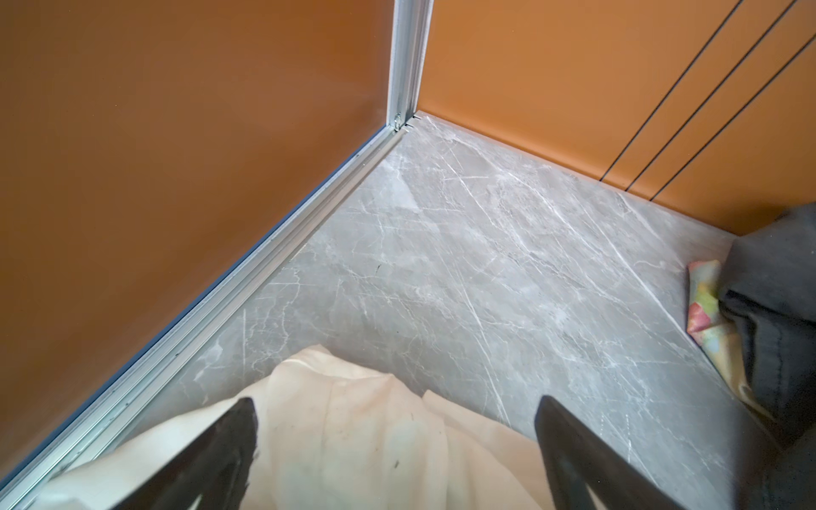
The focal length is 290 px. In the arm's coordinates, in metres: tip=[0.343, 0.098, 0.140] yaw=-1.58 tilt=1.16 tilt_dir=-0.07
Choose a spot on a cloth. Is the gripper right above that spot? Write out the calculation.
Cloth: pixel (715, 333)
Going straight down, the gripper lands at: (375, 461)
Offset right in the image ≈ 0.304 m
Offset up in the image ≈ 0.087 m
Image right, in the arm's axes = (cos(yaw), sin(yaw)) = (cos(-1.58), sin(-1.58)) = (-0.009, -1.000)
Image up, in the arm's axes = (-sin(yaw), cos(yaw)) = (1.000, -0.009)
Move = offset right · image right + offset up · image up = 0.304 · (-0.009, -1.000) + 0.087 · (1.000, -0.009) = (0.084, -0.305) m
Goal = tip + move = (0.343, 0.098) + (0.084, -0.305) = (0.427, -0.207) m
Length of the move = √(0.084² + (-0.305)²) = 0.316 m
Lined up (within 0.02 m)? 0.316 ≥ 0.02, so no
